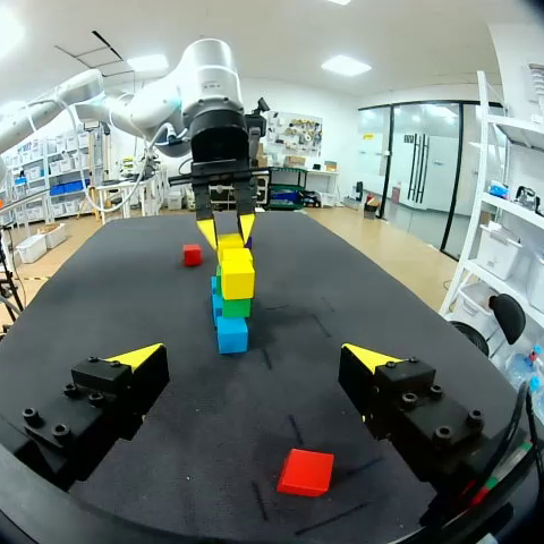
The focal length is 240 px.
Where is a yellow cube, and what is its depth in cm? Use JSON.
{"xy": [238, 272], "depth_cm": 22.6}
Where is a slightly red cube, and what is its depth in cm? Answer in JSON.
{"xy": [316, 465], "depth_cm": 11.2}
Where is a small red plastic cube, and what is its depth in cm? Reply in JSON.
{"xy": [193, 252], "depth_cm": 42.1}
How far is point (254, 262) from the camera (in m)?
0.453
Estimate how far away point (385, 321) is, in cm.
30.2
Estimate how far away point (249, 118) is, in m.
2.189
